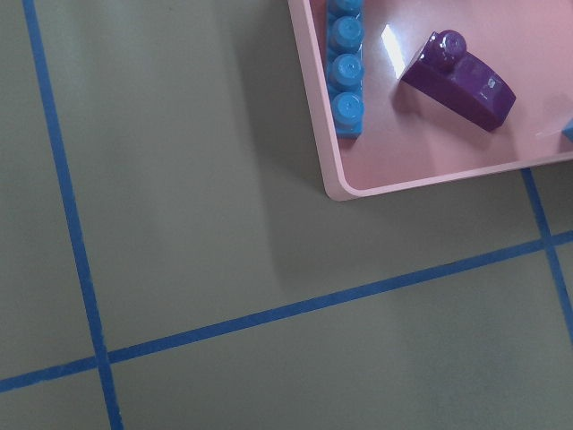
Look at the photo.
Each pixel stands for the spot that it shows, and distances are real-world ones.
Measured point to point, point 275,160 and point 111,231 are 151mm apart.
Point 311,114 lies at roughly 340mm from the camera.
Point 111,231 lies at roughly 350mm from the camera.
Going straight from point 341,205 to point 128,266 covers 189mm.
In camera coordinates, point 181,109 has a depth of 365mm.
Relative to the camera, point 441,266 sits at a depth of 369mm.
